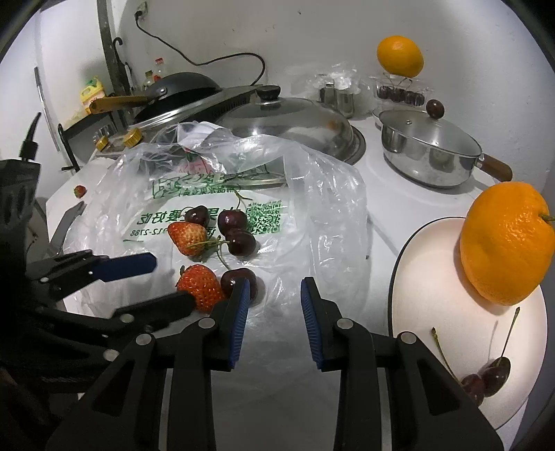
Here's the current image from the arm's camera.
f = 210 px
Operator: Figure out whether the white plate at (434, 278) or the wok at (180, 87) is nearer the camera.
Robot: The white plate.
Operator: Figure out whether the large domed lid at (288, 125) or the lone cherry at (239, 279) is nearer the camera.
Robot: The lone cherry.
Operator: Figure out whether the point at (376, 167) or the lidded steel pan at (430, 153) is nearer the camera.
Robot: The lidded steel pan at (430, 153).
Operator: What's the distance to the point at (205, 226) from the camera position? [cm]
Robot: About 21.4 cm.
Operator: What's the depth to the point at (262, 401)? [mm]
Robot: About 101 mm.
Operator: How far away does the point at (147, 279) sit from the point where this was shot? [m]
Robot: About 0.179 m.
